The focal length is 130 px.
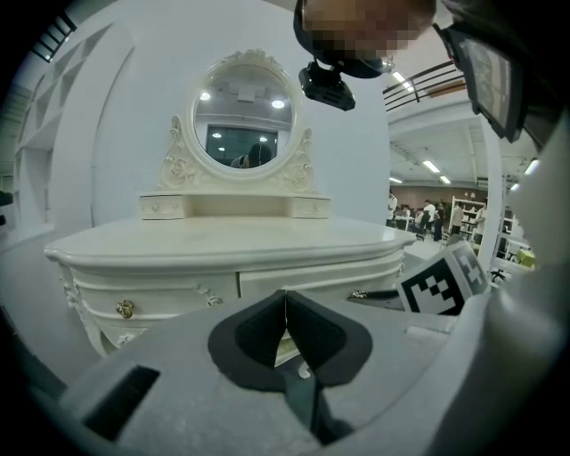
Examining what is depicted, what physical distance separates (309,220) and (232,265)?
34.5cm

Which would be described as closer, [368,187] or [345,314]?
[345,314]

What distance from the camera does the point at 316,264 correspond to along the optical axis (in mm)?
210

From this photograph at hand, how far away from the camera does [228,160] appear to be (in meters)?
0.516

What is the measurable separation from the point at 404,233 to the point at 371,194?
0.572 meters

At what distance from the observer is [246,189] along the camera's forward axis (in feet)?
1.735

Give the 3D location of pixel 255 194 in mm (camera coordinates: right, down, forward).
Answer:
(-101, -106, 447)

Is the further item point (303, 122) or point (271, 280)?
point (303, 122)

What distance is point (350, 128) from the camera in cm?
65.3

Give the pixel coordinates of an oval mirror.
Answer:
[245, 116]

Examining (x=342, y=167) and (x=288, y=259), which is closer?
(x=288, y=259)

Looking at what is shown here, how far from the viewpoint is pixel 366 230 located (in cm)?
34.6

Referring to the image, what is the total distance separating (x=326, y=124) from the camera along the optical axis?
1.976ft

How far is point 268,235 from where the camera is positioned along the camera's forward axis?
0.259 m

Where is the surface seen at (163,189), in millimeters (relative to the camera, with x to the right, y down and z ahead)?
(-481, -144, 416)

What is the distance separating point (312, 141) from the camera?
0.595 meters

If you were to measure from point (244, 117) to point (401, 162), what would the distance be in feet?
16.029

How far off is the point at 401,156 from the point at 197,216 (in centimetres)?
509.2
